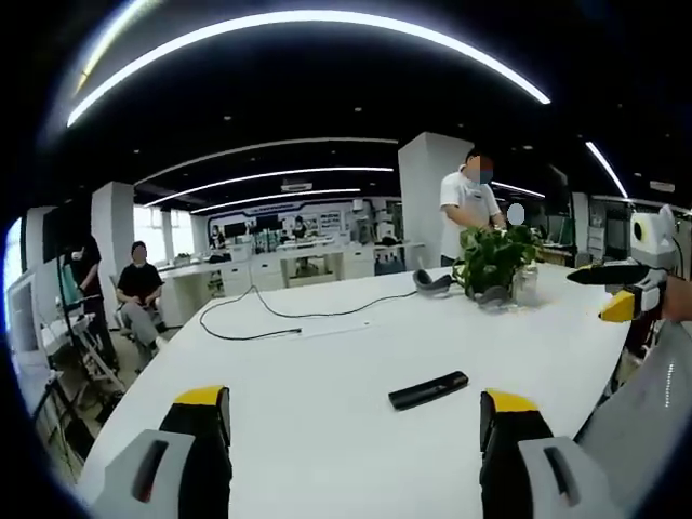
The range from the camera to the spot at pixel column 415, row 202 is 3.52 meters.
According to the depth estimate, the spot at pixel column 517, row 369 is 0.36 meters from the camera.
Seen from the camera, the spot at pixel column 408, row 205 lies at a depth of 3.74 meters.
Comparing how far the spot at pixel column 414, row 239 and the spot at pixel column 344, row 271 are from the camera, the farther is the spot at pixel column 414, row 239.
